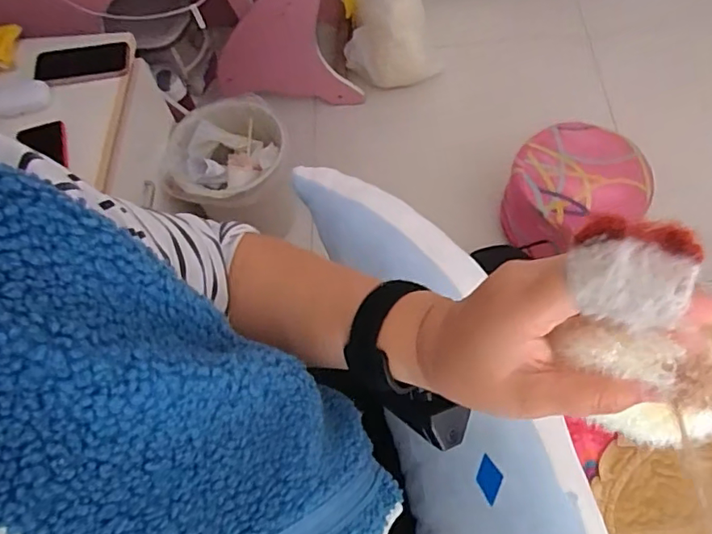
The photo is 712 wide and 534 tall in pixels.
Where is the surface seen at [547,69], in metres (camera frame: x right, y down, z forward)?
(0.607, -0.624, 1.694)

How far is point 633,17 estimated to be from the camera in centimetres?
166.7

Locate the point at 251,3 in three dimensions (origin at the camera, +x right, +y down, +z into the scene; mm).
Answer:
(-256, -647, 1335)

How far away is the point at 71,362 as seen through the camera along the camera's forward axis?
0.650ft

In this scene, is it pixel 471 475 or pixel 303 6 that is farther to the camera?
pixel 303 6

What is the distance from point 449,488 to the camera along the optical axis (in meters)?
0.385

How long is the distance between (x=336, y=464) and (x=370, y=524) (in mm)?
39

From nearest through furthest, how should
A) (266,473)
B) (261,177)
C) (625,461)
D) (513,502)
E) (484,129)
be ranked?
(266,473), (513,502), (625,461), (261,177), (484,129)

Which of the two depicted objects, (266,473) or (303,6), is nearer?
(266,473)

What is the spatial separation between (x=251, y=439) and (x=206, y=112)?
107.9 cm

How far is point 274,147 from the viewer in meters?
1.199

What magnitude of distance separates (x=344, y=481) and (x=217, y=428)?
8.4cm

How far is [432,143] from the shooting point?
1.608 metres

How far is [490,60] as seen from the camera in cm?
156.2

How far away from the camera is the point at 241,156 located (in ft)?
4.053

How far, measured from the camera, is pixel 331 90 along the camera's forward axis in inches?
59.70

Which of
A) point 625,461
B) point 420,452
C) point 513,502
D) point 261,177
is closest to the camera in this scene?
point 513,502

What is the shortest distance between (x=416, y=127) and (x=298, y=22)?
460 millimetres

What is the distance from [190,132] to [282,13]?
38.8 centimetres

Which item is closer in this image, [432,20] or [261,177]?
[261,177]

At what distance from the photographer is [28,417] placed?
19.6cm

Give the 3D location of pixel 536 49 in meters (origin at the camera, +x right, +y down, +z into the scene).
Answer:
(0.567, -0.682, 1.683)

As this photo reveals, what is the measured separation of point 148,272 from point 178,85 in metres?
1.419
